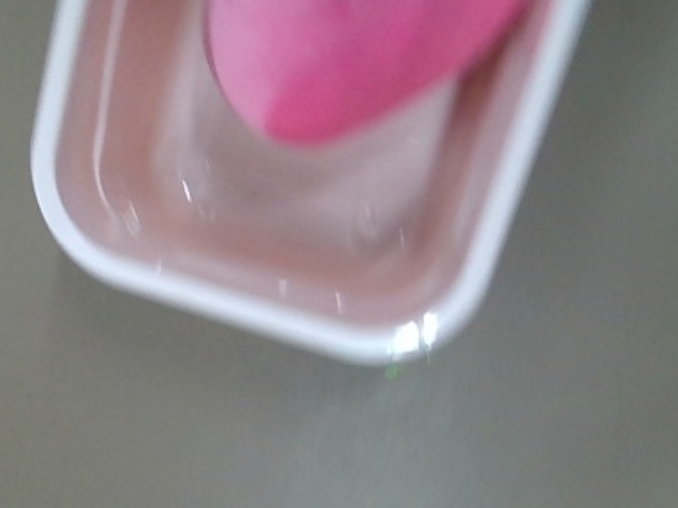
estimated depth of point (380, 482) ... 19.7 inches.
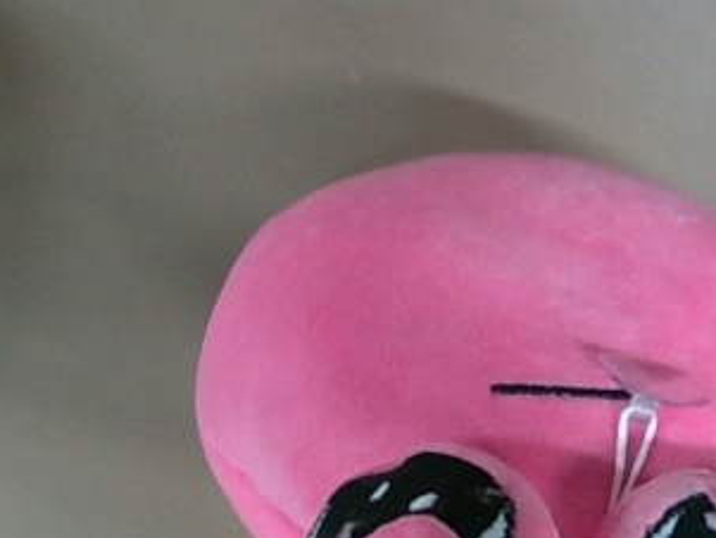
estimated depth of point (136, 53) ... 17.1 inches.
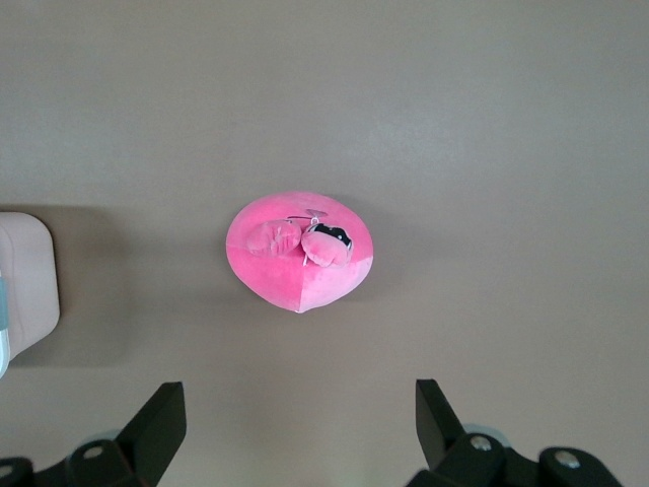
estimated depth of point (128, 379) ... 24.7 inches.
